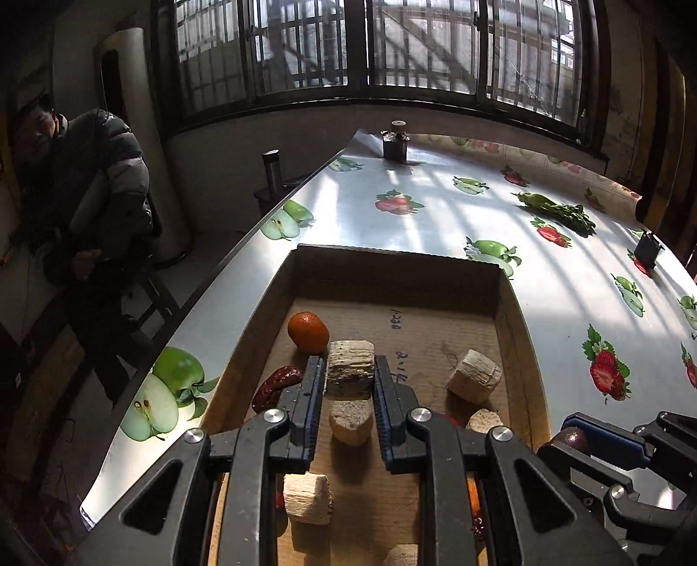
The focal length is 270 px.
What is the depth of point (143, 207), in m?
0.696
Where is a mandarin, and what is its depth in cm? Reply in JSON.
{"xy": [308, 331], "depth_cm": 18.9}
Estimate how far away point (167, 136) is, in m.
1.270
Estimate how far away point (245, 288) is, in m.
0.250
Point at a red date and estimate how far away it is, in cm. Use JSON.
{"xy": [286, 376], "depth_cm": 16.4}
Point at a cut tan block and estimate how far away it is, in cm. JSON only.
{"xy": [475, 376], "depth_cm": 15.0}
